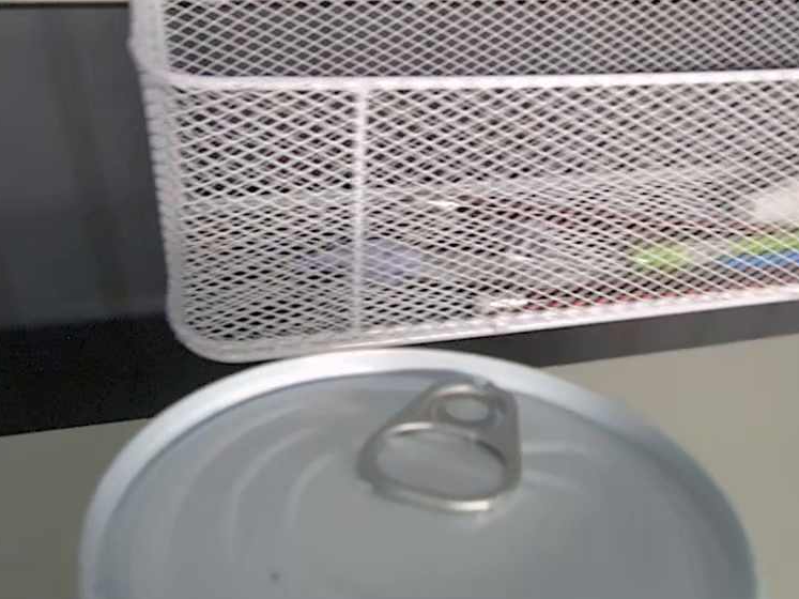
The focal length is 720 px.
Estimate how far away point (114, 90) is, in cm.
33.3
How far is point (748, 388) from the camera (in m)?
0.272
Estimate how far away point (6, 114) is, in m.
0.328
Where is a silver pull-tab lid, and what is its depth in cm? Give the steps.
Pixel: (463, 409)
Endpoints: (363, 445), (519, 445)
Size in the image = 519 − 363 = 156 px
Physical size ≈ 2.2 cm
Distance from the camera = focal length × physical size ÷ size in the image = 720 × 2.2 ÷ 156 = 10.2 cm
